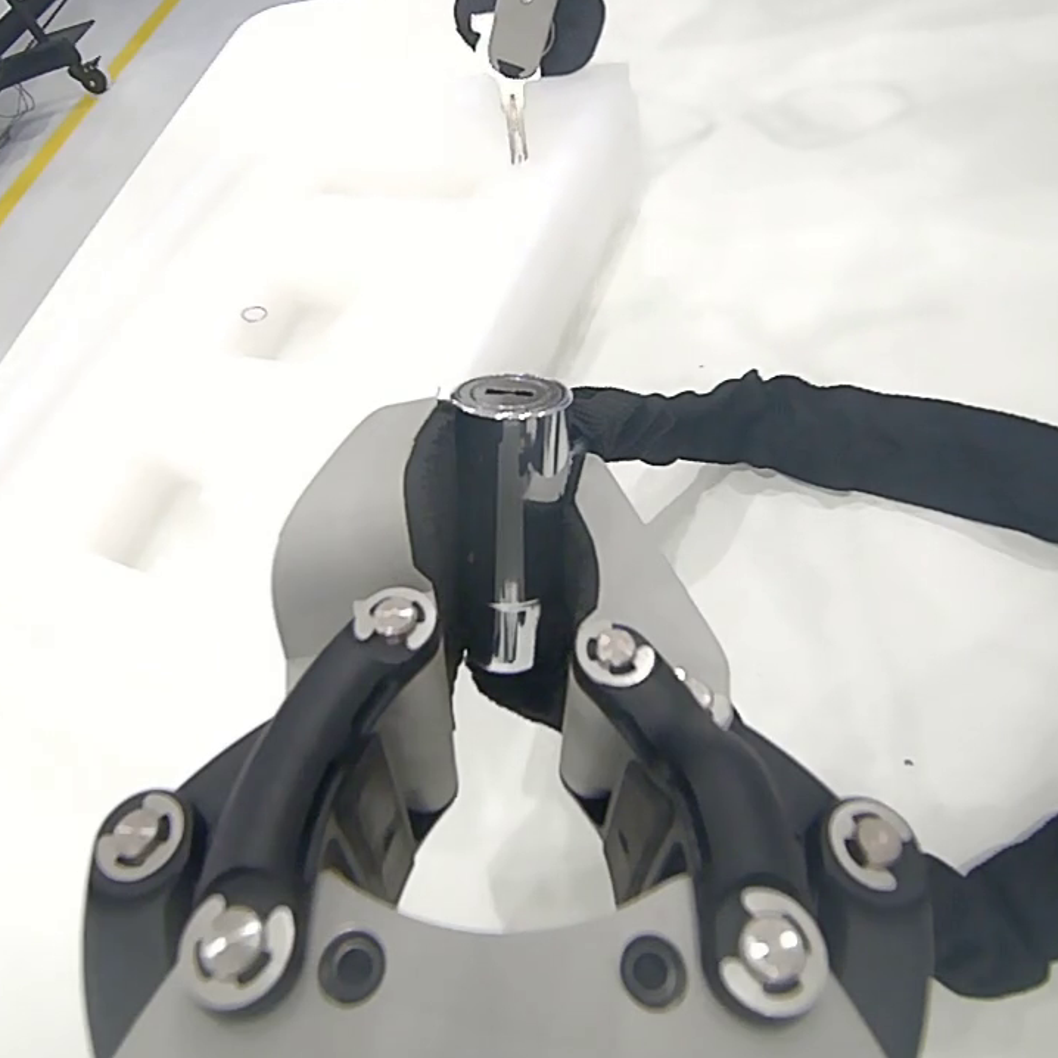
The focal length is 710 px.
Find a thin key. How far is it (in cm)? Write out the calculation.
Pixel: (507, 89)
Endpoints: (512, 78), (515, 162)
Size in pixels = sqrt((515 - 512)**2 + (162 - 78)**2) = 84 px
True size ~ 3.3 cm
Depth = focal length * true size / size in pixels = 710 * 3.3 / 84 = 27.9 cm
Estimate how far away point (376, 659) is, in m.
0.08
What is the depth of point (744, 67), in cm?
37.1
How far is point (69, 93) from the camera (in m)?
2.21
